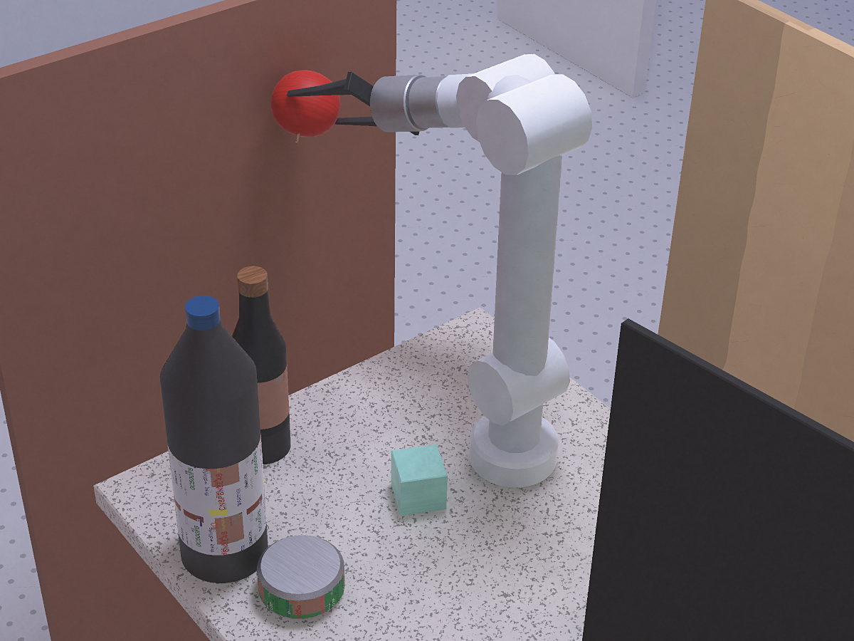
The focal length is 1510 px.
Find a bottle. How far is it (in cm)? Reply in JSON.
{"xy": [267, 360], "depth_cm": 154.4}
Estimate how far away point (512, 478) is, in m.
1.592
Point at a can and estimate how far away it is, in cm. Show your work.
Pixel: (300, 577)
Opposite edges: (258, 578), (344, 575)
Apparent size = sqrt((344 - 258)^2 + (578 - 575)^2) = 86 px
Actual size ≈ 8.3 cm
Depth = focal length * actual size / apparent size = 1510 * 8.3 / 86 = 145.7 cm
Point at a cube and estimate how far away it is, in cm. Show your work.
Pixel: (418, 479)
Opposite edges: (414, 447), (423, 511)
Apparent size = sqrt((423 - 414)^2 + (511 - 447)^2) = 65 px
Actual size ≈ 6.7 cm
Depth = focal length * actual size / apparent size = 1510 * 6.7 / 65 = 155.6 cm
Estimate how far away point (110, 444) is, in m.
1.852
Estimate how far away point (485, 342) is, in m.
1.801
